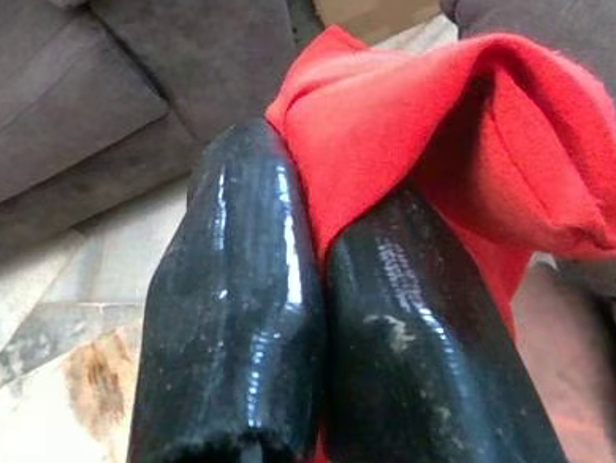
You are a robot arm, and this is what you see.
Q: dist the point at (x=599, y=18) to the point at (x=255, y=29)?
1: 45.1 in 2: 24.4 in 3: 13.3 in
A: 2
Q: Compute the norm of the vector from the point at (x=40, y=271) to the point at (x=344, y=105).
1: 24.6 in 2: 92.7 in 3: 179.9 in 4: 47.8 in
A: 4
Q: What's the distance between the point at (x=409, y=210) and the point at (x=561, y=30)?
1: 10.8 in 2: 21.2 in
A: 1
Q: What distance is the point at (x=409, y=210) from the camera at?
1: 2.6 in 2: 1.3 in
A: 1
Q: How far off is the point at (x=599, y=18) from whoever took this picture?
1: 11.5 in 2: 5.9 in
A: 1
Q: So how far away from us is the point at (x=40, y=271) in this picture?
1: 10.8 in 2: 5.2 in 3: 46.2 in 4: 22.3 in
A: 3
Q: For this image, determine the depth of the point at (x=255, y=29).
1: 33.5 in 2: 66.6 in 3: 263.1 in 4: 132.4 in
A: 1
